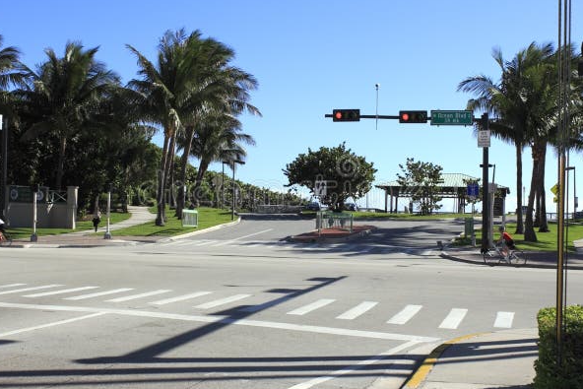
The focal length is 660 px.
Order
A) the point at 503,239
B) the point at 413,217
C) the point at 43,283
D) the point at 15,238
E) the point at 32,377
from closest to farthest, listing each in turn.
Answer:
the point at 32,377
the point at 43,283
the point at 503,239
the point at 15,238
the point at 413,217

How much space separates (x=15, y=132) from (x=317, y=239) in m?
24.9

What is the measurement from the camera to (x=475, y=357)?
8455mm

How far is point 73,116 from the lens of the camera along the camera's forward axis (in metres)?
46.6

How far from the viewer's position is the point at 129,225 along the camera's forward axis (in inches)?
1994

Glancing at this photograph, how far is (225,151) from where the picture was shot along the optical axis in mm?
67871

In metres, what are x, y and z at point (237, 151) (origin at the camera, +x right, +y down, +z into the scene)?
(-5.66, -4.57, 69.81)

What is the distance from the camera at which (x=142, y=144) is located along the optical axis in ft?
212

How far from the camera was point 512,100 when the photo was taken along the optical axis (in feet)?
126

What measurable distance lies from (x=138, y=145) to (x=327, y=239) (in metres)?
30.7

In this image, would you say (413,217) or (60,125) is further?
(413,217)

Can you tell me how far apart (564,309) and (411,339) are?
14.5 ft

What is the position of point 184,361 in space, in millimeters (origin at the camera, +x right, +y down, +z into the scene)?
(-1301, 2036, 8115)

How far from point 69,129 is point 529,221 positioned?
3114cm

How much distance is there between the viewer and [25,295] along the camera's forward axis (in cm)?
1402

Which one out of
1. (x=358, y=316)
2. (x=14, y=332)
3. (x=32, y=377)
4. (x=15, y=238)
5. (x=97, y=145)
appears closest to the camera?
(x=32, y=377)

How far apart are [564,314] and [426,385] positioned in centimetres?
176

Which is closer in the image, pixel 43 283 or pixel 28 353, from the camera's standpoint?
pixel 28 353

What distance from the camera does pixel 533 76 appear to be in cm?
3778

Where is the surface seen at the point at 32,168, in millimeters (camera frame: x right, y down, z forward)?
(-19672, -1952, 50324)

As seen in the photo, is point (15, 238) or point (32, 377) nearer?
point (32, 377)

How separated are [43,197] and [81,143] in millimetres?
7581

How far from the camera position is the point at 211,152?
64.7 m
